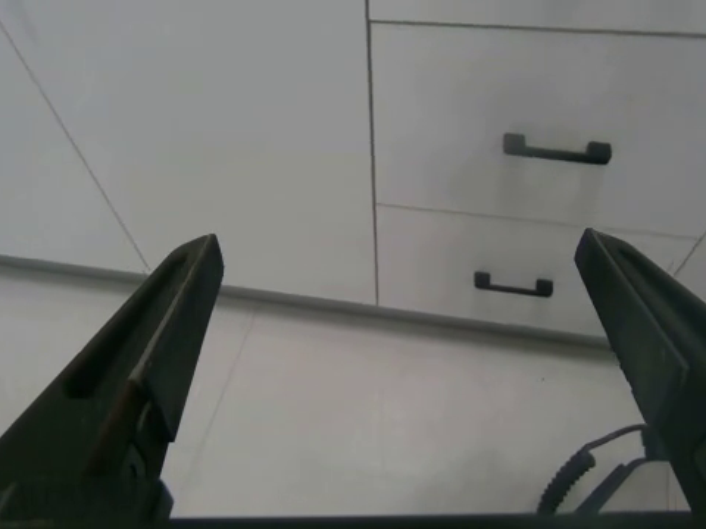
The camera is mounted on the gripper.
### So how far away from us is the spot at <659, 235> in this picture? Tell me briefly.
522mm, roughly.

### So how far away from us is the spot at <9, 118> in this picture? Tell me briefly.
559mm, roughly.

### So how far away from us is the spot at <552, 218> in this picture? Tell me briefly.
531mm, roughly.

